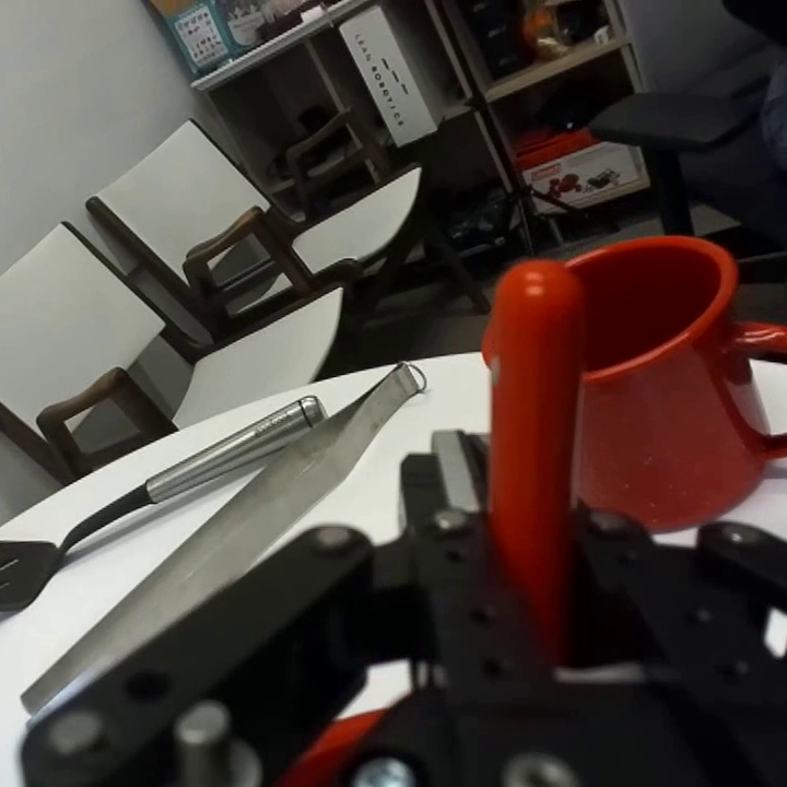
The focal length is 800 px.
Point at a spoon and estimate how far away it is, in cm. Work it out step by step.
Pixel: (533, 448)
Opposite edges: (489, 462), (573, 462)
Apparent size = 573 - 489 = 84 px
Actual size ≈ 1.2 cm
Distance from the camera = focal length · actual size / apparent size = 800 · 1.2 / 84 = 11.4 cm
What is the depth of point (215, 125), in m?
2.51
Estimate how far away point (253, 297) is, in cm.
177.6
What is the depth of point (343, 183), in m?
2.35
